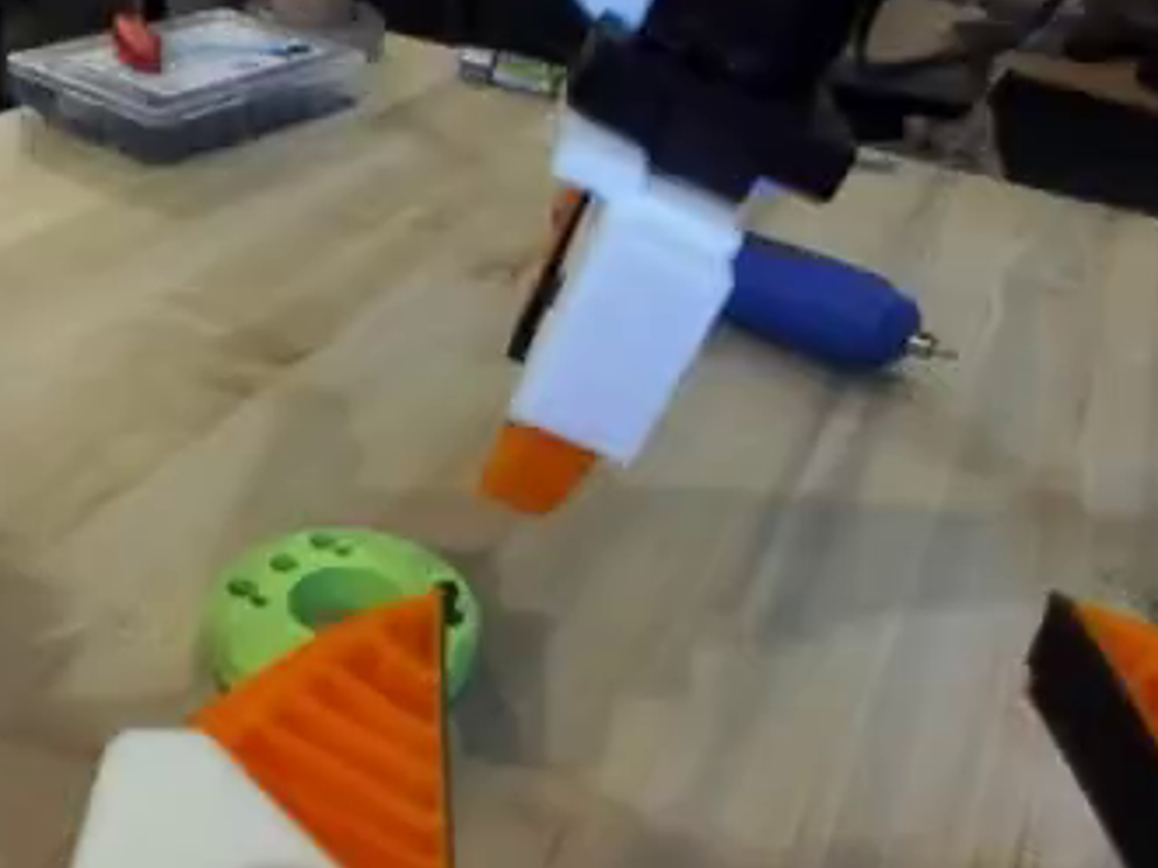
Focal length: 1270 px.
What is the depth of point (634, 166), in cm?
29.7
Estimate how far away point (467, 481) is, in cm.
51.8
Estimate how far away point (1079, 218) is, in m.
0.84
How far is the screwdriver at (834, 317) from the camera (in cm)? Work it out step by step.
Real span ~ 4.4 cm
Opposite edges: (821, 357), (852, 268)
Apparent span = sqrt((852 - 821)**2 + (357 - 268)**2) = 94 px
Depth = focal length * real span / apparent span = 1270 * 4.4 / 94 = 59.4 cm
